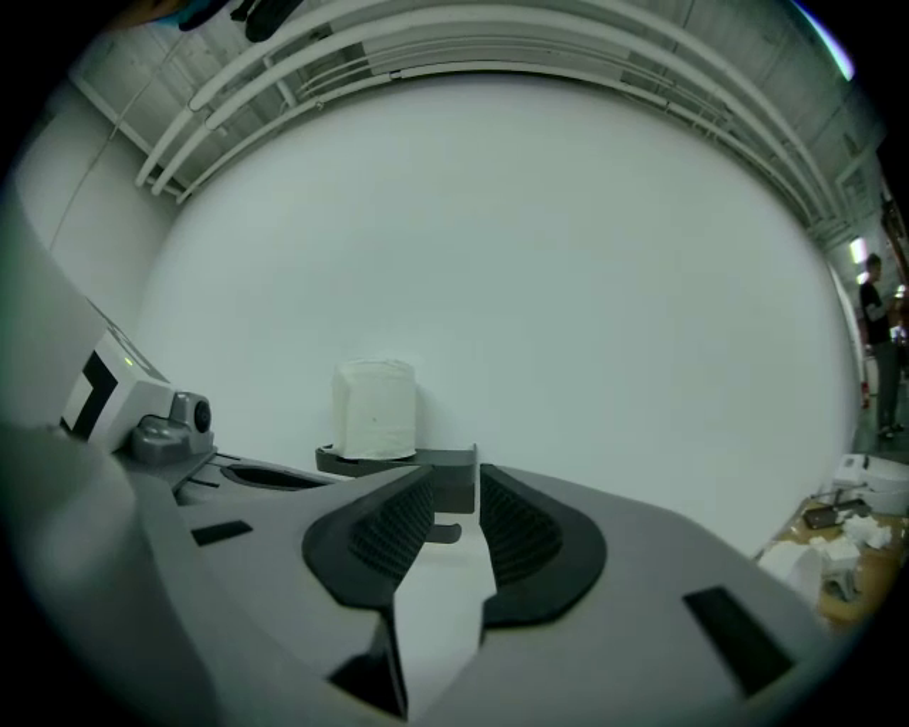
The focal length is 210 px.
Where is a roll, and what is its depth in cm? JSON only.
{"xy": [377, 411], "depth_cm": 19.2}
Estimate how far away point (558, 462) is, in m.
0.252
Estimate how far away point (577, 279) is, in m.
0.296
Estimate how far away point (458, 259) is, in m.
0.319
